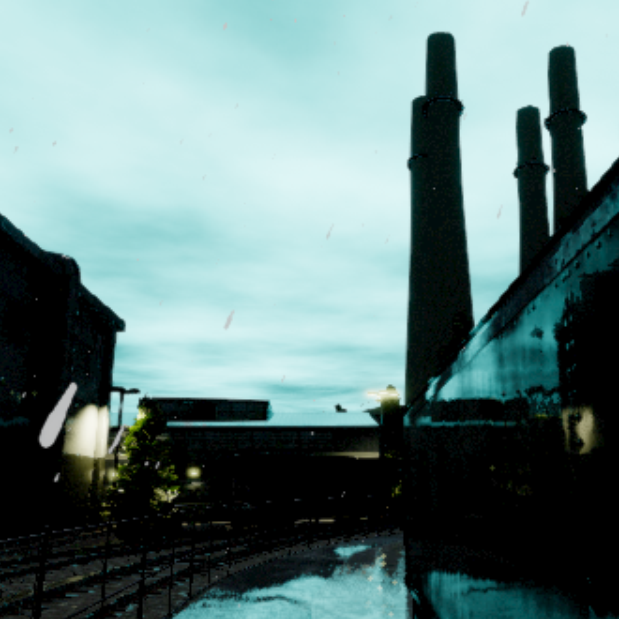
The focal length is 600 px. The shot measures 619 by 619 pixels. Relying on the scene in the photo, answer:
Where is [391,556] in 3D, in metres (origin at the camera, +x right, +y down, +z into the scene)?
(2.96, 8.88, 20.43)

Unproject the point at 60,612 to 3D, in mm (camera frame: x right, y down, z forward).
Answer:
(-4987, 6370, 13026)

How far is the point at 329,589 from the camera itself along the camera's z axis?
14151 mm

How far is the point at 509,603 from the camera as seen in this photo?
3.57 meters

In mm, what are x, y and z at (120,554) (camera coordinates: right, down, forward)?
(-6882, 9455, 23634)

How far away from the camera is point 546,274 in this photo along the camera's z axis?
121 inches

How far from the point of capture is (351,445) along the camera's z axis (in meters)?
50.6

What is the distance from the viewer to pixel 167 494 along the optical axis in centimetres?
4509

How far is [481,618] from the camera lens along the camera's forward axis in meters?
4.29

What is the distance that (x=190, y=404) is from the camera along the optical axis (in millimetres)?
55093

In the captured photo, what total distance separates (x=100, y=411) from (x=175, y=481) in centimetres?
801

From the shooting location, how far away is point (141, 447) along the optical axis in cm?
4663

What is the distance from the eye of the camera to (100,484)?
47.1 meters

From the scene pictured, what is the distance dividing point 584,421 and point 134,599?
13.6 m
